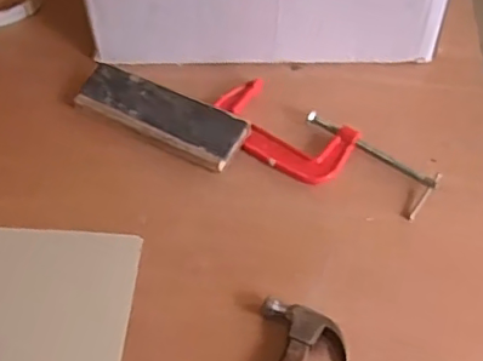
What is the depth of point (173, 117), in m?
0.82
